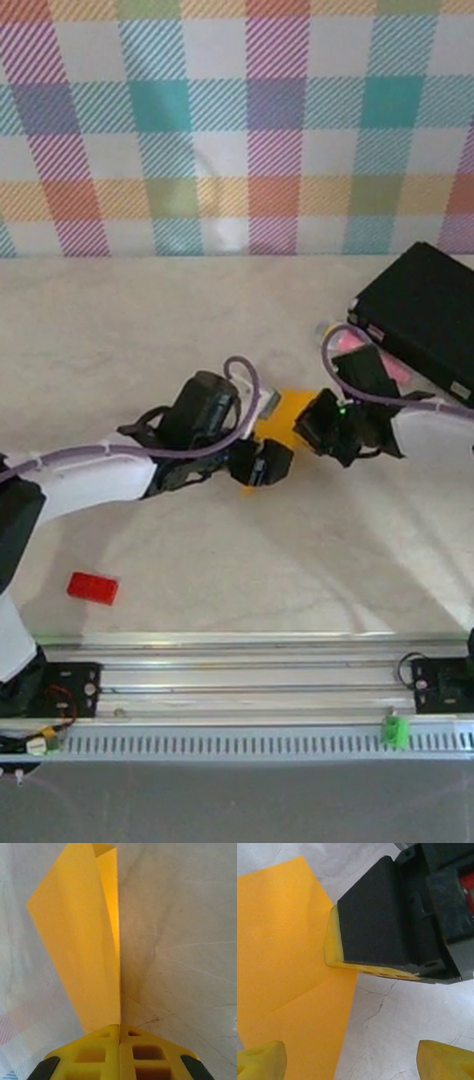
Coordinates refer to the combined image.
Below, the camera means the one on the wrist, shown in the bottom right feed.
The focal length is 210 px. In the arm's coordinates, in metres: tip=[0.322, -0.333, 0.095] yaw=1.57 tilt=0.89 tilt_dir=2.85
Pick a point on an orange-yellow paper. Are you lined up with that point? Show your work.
Orange-yellow paper: pixel (272, 961)
Spot straight below the gripper: (319, 1055)
Offset right in the picture ≈ -0.041 m
Offset up in the picture ≈ 0.064 m
Picture right, in the arm's axes = (cos(yaw), sin(yaw)) = (cos(1.57), sin(1.57)) = (0.001, 1.000)
Picture up, in the arm's axes = (-sin(yaw), cos(yaw)) = (-1.000, 0.001)
Move = offset right · picture right + offset up · picture up = -0.041 · (0.001, 1.000) + 0.064 · (-1.000, 0.001) = (-0.064, -0.041) m
Target = tip + move = (0.322, -0.333) + (-0.064, -0.041) = (0.258, -0.374) m
Distance to move = √((-0.064)² + (-0.041)²) = 0.076 m
Lined up (within 0.02 m)? 0.076 ≥ 0.02, so no
